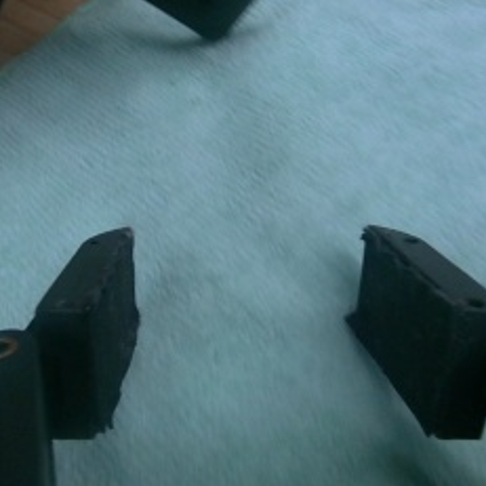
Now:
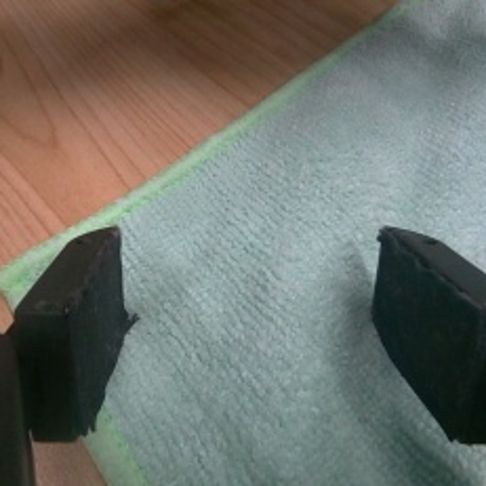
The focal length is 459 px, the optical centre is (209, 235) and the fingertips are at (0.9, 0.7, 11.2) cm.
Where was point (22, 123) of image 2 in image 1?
out of view
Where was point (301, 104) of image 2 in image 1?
out of view
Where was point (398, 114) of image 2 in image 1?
[38, 130]
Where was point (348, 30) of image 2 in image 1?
[7, 53]
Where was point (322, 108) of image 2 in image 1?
out of view
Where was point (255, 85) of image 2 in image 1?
out of view
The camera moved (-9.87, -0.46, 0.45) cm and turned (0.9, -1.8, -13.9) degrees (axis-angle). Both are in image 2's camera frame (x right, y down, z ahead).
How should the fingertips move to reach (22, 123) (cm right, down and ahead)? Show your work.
In image 1: out of view, so can't triangulate
Depth by eye ≈ 14.1 cm
Right of the camera = (x - centre x) * depth / focal length = (22 - 209) * 14.1 / 459 = -5.7 cm
Down from the camera = (y - centre y) * depth / focal length = (123 - 235) * 14.1 / 459 = -3.4 cm
Offset = (right, down, depth) - fingertips = (-5.7, -3.4, 14.1) - (0.9, 0.7, 11.2) = (-6.6, -4.1, 2.9) cm
Between the fingers? no
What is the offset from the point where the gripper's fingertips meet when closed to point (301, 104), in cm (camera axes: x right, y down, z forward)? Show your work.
In image 1: out of view, so can't triangulate
Depth by eye ≈ 14.3 cm
Right of the camera = (x - centre x) * depth / focal length = (301 - 209) * 14.3 / 459 = 2.9 cm
Down from the camera = (y - centre y) * depth / focal length = (104 - 235) * 14.3 / 459 = -4.1 cm
Offset = (right, down, depth) - fingertips = (2.9, -4.1, 14.3) - (0.9, 0.7, 11.2) = (2.0, -4.8, 3.1) cm
Between the fingers? no
